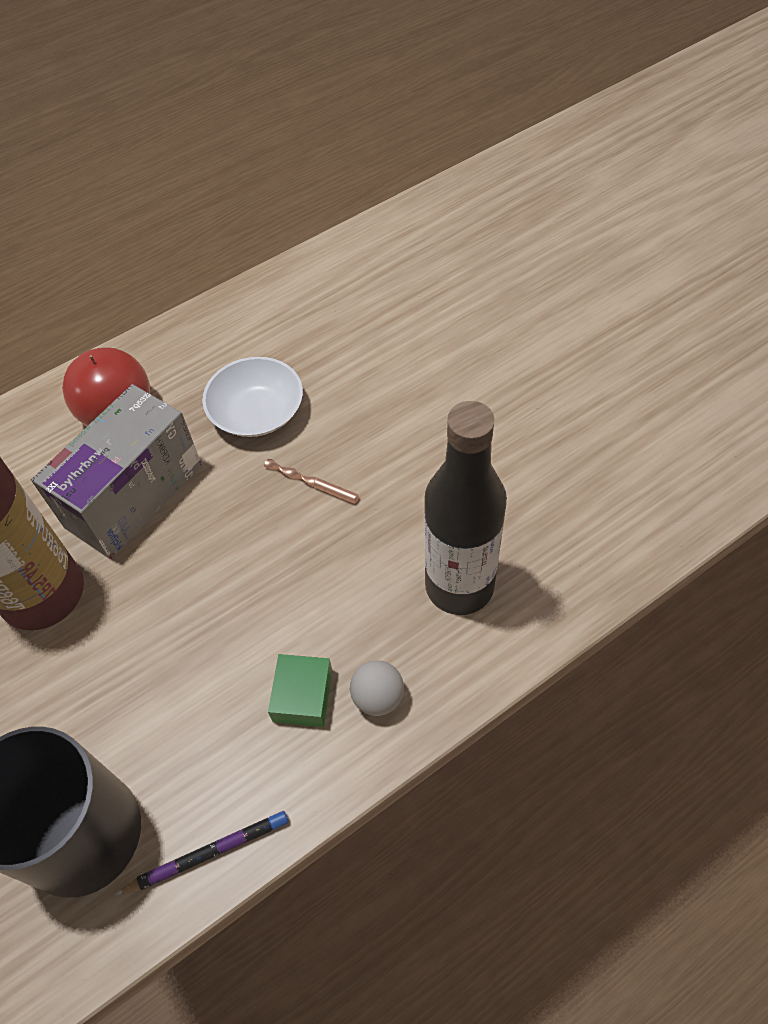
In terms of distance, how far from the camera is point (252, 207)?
2202 millimetres

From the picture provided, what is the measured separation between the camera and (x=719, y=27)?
253.2 centimetres

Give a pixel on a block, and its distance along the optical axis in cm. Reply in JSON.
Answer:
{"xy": [300, 690], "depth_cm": 68.5}

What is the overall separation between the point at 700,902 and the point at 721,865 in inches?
2.64

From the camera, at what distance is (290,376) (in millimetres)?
859

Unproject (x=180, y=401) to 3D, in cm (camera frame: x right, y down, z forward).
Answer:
(-20.4, -11.1, 87.7)

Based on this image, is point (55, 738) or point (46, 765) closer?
point (55, 738)

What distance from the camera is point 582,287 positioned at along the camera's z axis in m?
0.937

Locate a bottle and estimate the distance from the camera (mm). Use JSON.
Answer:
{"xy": [464, 515], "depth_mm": 614}

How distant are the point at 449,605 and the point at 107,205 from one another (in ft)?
6.203

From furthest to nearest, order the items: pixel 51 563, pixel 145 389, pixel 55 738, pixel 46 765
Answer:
pixel 145 389
pixel 51 563
pixel 46 765
pixel 55 738

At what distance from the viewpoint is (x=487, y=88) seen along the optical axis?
242.4 cm

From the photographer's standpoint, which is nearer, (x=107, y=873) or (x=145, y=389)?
(x=107, y=873)

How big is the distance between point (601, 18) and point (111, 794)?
2.712 m

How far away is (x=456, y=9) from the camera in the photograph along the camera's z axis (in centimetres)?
264.1

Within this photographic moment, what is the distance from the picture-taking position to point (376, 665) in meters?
0.678

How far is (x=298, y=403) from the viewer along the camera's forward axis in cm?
83.5

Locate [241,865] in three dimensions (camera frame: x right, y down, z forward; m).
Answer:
(-0.105, 0.260, 0.642)

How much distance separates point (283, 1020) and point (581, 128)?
1283 millimetres
